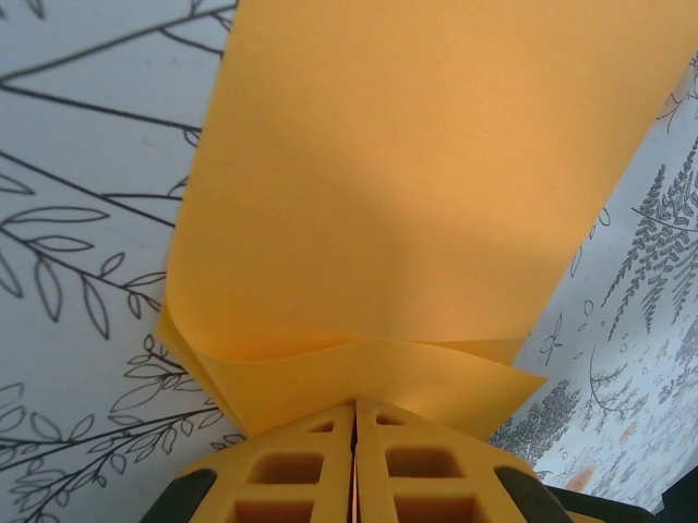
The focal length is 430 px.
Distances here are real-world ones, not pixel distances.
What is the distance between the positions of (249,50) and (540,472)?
0.21 metres

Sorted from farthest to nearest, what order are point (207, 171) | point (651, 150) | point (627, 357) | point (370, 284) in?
point (627, 357)
point (651, 150)
point (370, 284)
point (207, 171)

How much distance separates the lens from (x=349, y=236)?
7.2cm

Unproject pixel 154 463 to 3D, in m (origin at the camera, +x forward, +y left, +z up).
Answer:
(0.069, 0.031, -0.033)

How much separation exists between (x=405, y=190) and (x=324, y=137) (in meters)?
0.02

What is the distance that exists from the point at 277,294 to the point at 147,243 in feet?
0.07

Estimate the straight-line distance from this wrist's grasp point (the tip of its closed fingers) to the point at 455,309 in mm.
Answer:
33

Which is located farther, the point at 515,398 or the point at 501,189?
the point at 515,398

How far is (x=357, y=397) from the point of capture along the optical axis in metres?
0.09

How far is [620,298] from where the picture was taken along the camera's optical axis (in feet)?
0.51

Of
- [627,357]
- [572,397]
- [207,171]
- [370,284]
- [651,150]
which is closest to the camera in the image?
[207,171]

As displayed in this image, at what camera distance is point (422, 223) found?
80mm

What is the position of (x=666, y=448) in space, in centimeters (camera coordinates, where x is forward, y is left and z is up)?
(36.6, -27.7, -16.1)

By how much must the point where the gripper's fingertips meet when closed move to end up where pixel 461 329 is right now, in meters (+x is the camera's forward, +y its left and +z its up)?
(0.009, -0.026, 0.019)

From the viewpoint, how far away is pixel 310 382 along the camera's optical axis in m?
0.08

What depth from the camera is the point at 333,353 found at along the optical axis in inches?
3.19

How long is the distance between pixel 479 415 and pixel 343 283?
0.07 m

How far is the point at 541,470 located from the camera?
0.19 metres

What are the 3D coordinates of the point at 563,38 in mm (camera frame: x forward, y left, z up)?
(80, -41, 42)

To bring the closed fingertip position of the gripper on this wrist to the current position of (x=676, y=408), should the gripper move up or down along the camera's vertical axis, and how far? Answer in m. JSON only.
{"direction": "down", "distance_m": 0.072}

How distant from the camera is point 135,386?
62mm

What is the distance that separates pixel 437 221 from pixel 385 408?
38 mm

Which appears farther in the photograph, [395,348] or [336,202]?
[395,348]

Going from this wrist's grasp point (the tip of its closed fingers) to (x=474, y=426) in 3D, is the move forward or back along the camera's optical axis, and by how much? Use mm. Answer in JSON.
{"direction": "forward", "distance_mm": 27}

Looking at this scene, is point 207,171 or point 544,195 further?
point 544,195

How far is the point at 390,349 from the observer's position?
90mm

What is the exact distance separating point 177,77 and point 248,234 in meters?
0.02
